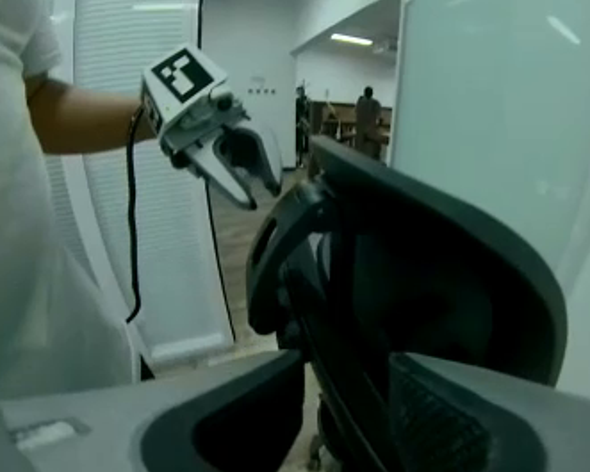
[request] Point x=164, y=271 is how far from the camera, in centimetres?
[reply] 131.8 cm
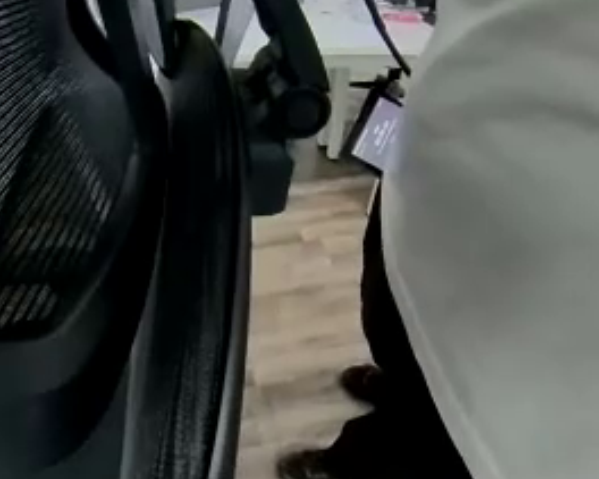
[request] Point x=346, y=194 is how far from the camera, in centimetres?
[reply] 207.2 cm
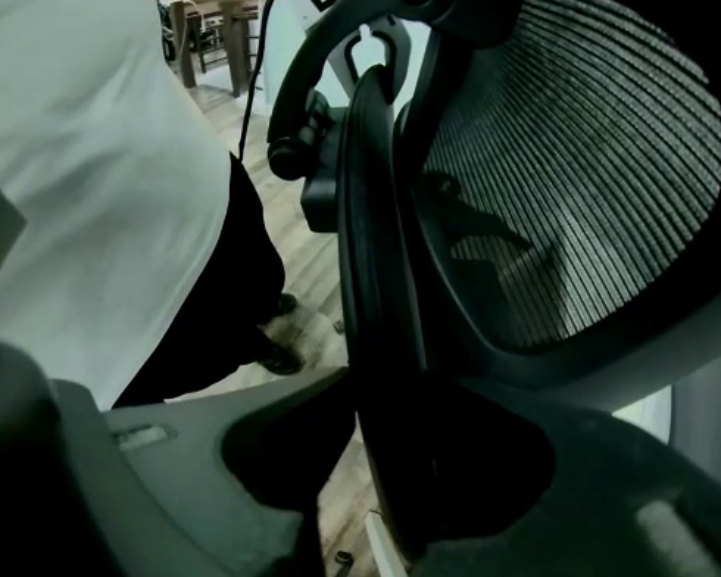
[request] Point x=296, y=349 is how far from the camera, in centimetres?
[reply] 119.0 cm
